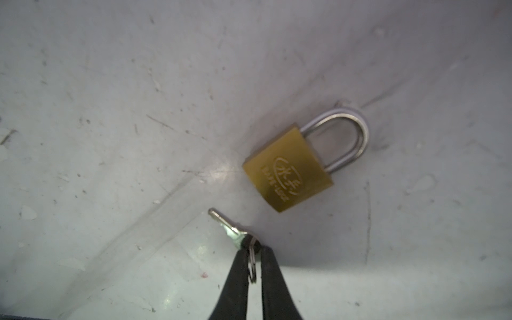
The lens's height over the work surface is 3 in.
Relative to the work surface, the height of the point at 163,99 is 0 in.
